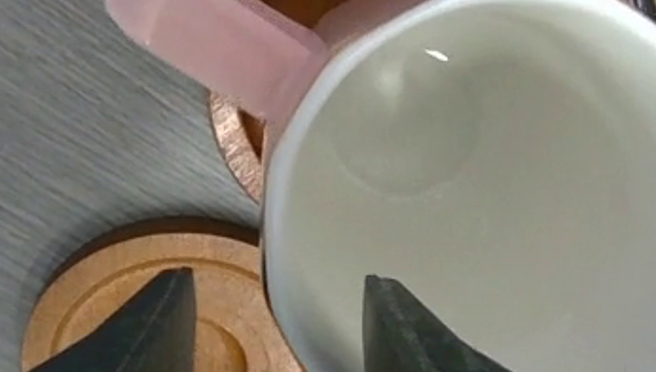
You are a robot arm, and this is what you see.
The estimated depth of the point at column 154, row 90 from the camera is 241 millimeters.
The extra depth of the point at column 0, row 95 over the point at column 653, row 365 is 77 millimeters.
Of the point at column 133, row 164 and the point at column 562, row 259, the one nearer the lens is the point at column 562, row 259.
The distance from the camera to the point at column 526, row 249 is 197 millimeters.
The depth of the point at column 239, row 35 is 137 millimeters.
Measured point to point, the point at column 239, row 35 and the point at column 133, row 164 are 124 millimeters apart.
